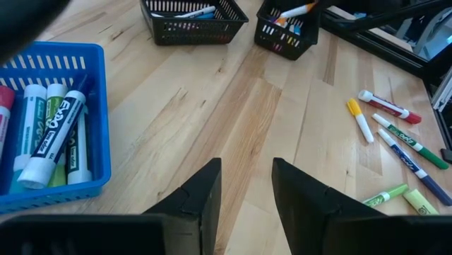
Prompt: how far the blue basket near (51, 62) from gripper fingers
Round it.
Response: 9 inches.

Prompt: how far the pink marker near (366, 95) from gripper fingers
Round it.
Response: 15 inches.

